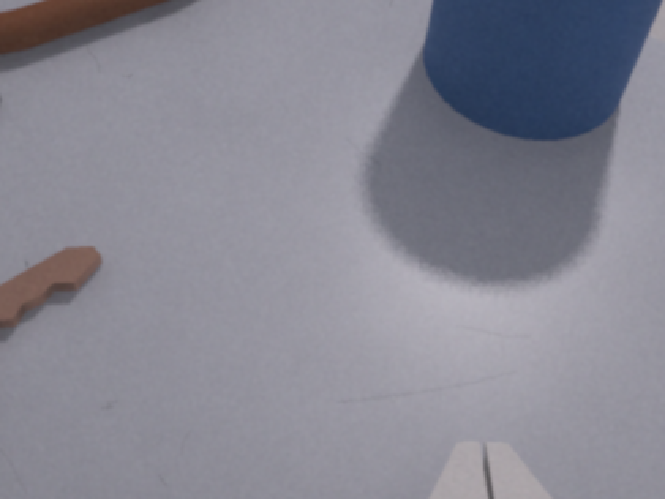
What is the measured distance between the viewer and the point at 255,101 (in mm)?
161

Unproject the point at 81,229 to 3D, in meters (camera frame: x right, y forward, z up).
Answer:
(-0.037, 0.143, 0.003)

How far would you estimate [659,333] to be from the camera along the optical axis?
5.42 inches

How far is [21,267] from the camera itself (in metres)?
0.138

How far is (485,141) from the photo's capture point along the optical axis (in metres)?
0.159

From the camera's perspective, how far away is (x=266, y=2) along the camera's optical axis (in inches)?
6.93

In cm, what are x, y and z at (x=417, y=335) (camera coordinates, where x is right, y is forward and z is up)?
(1.2, 13.5, -1.2)

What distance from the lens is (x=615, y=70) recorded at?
0.491 ft

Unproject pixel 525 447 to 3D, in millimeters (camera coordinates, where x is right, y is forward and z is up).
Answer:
(26, 126, -27)

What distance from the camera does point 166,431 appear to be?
4.91 inches

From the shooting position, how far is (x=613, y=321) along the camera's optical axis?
0.139m

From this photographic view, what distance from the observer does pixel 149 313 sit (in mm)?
135

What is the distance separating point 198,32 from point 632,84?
3.18 inches
